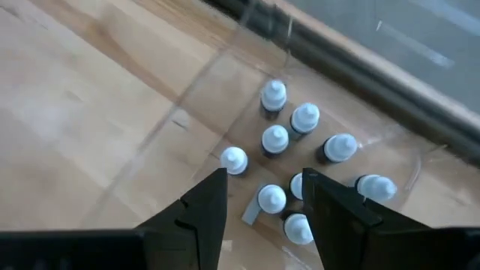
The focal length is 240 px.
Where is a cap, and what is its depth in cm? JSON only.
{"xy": [272, 198], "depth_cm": 15.1}
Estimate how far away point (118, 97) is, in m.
0.208
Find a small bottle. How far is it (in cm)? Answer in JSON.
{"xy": [275, 134], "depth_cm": 15.8}
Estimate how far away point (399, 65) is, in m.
0.211
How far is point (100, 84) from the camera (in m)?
0.211
